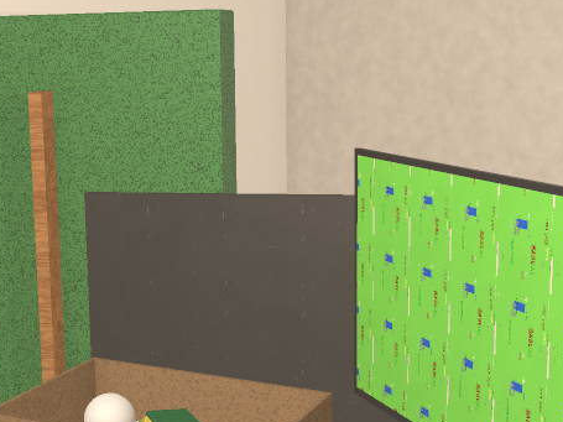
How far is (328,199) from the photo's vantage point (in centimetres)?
167.1

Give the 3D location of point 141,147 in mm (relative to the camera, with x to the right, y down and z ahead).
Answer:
(-322, -146, 2392)

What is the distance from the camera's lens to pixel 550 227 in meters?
1.094

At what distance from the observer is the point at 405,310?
1365mm

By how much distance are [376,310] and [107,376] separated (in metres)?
0.418

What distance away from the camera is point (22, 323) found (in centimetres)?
251.0

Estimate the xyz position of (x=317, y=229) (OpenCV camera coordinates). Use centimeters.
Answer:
(5.7, 3.0, 168.2)

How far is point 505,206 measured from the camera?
1157 mm

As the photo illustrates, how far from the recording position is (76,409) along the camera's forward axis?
1.505 meters

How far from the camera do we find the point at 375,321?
1438 millimetres

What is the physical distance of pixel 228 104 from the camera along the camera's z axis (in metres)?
2.427

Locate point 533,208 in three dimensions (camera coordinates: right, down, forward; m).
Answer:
(0.260, -0.002, 1.114)

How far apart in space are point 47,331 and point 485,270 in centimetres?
146.7

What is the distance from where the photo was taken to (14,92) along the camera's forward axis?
2414 mm
